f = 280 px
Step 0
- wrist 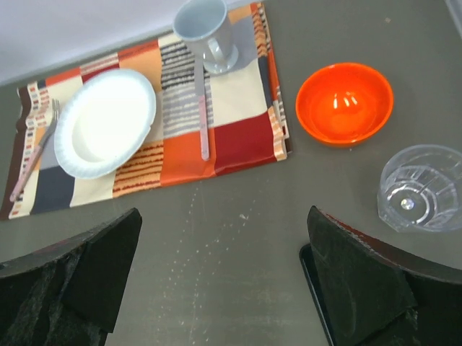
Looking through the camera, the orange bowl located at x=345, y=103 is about 37.2 cm away.
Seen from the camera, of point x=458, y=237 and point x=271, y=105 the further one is point x=271, y=105.
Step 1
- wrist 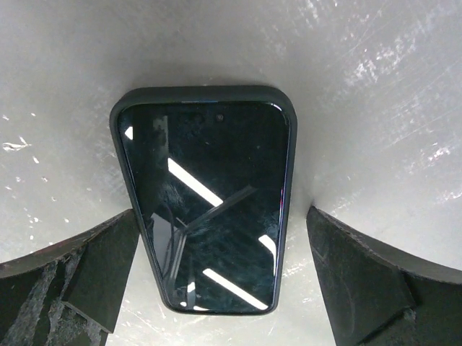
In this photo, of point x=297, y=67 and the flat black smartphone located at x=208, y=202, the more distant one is the flat black smartphone located at x=208, y=202.
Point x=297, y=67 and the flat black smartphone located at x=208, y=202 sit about 7.2 cm from each other.
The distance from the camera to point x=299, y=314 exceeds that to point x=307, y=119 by 8.8 cm.
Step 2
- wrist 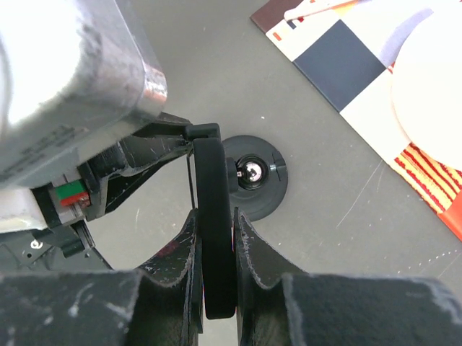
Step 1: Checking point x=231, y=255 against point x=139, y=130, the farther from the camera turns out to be point x=231, y=255.
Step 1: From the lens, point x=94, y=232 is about 10.5 cm away.
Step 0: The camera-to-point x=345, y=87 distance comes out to 37.0 cm.
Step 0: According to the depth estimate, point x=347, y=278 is 10.1 cm from the camera.
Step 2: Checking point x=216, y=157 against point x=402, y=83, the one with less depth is point x=216, y=157.
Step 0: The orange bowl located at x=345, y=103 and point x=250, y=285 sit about 26.8 cm from each other.
